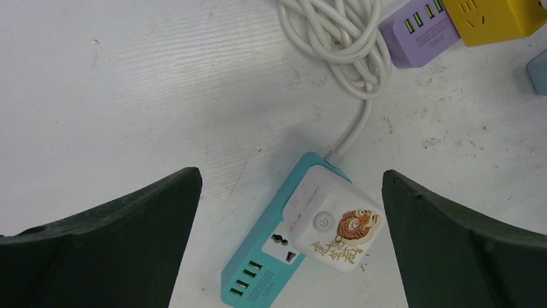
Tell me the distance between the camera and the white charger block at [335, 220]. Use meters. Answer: 0.216 metres
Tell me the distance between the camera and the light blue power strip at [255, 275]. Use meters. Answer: 0.282 metres
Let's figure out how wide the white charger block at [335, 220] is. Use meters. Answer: 0.071 metres
